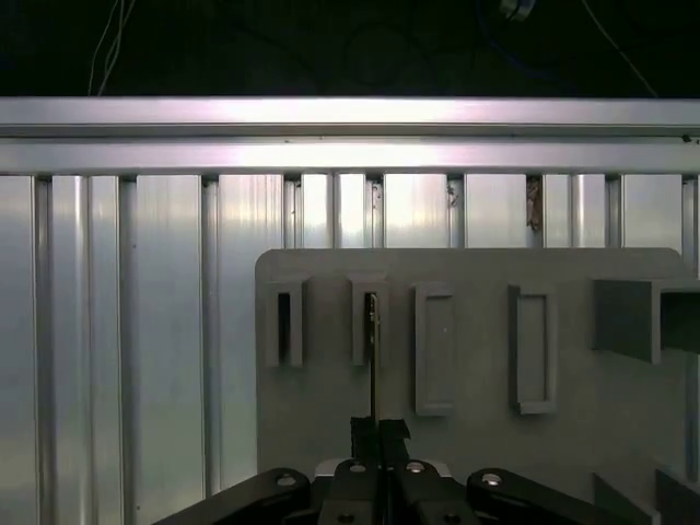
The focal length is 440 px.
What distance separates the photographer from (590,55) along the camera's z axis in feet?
3.497

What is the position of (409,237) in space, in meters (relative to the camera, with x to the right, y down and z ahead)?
(0.030, -0.015, 0.211)

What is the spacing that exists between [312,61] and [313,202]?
958mm

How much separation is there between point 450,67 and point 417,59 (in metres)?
0.082

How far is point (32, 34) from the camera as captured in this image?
104.0 cm

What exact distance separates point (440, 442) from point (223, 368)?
0.109 meters

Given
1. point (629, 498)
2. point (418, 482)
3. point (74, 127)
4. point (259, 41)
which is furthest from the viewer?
point (259, 41)

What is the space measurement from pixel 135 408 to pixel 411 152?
18.4 centimetres

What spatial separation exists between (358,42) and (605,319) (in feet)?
3.375

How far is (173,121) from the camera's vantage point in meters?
0.206

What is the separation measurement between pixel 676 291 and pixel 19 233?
0.292 meters

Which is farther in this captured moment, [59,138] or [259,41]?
[259,41]

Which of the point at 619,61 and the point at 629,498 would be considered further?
the point at 619,61

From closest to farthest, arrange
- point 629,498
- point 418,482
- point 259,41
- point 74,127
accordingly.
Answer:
point 418,482
point 629,498
point 74,127
point 259,41

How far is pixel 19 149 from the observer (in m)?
0.206

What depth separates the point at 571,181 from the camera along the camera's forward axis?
0.707ft

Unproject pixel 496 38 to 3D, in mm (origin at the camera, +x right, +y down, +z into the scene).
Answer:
(363, -565, 1055)

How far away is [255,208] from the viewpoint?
0.689ft

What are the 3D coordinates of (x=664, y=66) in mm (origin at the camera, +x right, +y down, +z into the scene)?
(794, -509, 1076)

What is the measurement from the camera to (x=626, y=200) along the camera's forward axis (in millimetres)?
214

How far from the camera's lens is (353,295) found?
0.606ft

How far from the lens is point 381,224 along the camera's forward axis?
21.3cm
